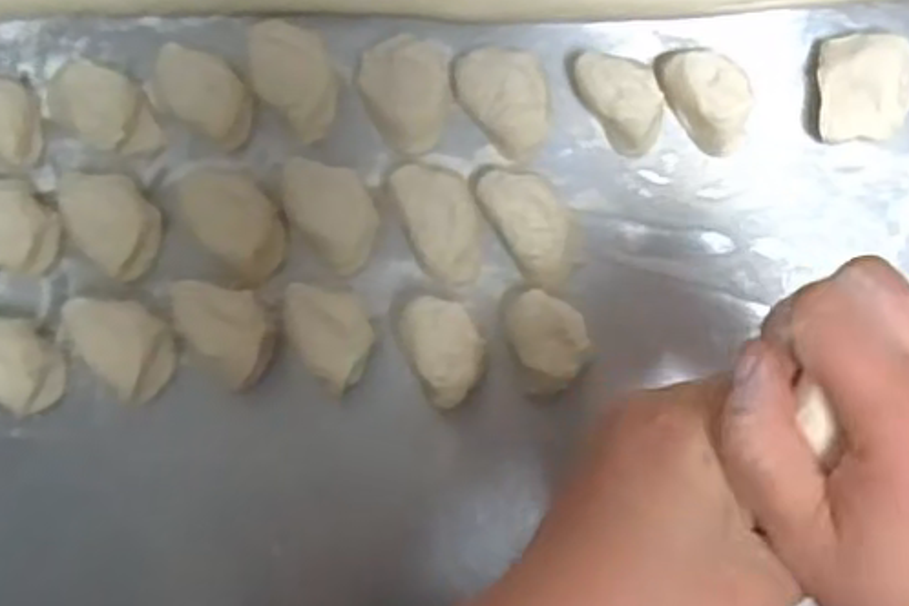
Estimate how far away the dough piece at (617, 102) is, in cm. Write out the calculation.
Edges: (580, 50), (650, 148)
Real size ≈ 6.0 cm
Apparent size = √((650 - 580)² + (148 - 50)²) = 120 px
Focal length ≈ 1090 px
Distance from the camera = focal length · real size / apparent size = 1090 · 6.0 / 120 = 54.5 cm
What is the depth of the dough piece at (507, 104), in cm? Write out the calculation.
Edges: (509, 49), (510, 160)
Real size ≈ 5.5 cm
Apparent size = √((510 - 509)² + (160 - 49)²) = 111 px
Distance from the camera = focal length · real size / apparent size = 1090 · 5.5 / 111 = 54.0 cm
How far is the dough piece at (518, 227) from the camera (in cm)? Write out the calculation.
Edges: (488, 167), (561, 284)
Real size ≈ 6.8 cm
Apparent size = √((561 - 488)² + (284 - 167)²) = 138 px
Distance from the camera = focal length · real size / apparent size = 1090 · 6.8 / 138 = 53.7 cm
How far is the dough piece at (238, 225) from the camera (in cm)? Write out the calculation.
Edges: (185, 175), (282, 262)
Real size ≈ 6.5 cm
Apparent size = √((282 - 185)² + (262 - 175)²) = 130 px
Distance from the camera = focal length · real size / apparent size = 1090 · 6.5 / 130 = 54.5 cm
